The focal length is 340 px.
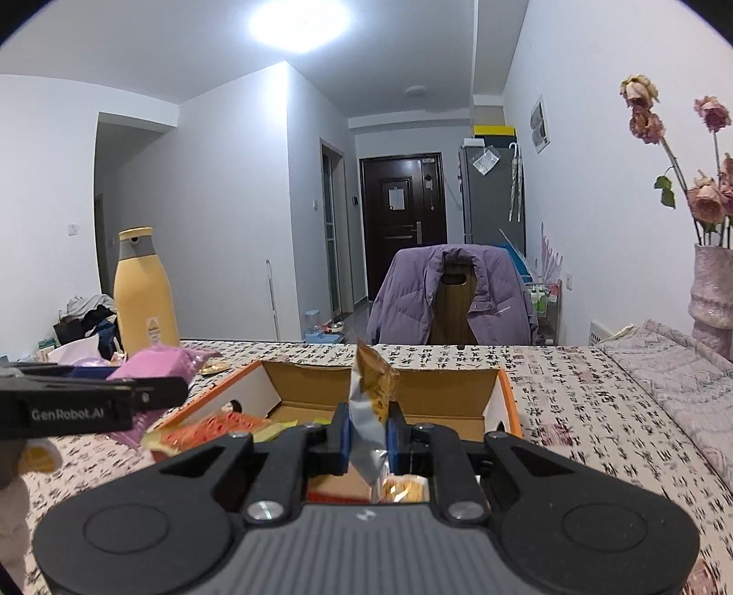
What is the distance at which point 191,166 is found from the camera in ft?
9.000

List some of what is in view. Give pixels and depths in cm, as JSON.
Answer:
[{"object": "cardboard box", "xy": [506, 403], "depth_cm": 30.9}]

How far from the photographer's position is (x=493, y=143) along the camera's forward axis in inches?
103.05

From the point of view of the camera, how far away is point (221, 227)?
9.319 feet

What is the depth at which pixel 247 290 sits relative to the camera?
9.678ft

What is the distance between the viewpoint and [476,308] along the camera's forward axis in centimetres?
114.7

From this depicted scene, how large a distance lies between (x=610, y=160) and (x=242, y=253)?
2.817m

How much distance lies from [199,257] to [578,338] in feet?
10.367

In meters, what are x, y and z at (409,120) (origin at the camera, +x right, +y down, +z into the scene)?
(0.555, -2.811, 3.902)

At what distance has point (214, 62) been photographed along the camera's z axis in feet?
6.754

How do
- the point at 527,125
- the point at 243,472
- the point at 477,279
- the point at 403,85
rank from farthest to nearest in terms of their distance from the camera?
the point at 403,85 > the point at 527,125 > the point at 477,279 > the point at 243,472

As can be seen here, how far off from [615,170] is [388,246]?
152.97 inches

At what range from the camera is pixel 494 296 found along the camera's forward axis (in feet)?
3.701

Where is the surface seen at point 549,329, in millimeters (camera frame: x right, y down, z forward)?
(1116, -7, 1889)

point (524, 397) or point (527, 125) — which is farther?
point (527, 125)

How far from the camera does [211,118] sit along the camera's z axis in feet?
8.442

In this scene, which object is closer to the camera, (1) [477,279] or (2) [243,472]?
(2) [243,472]

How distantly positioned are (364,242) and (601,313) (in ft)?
12.770
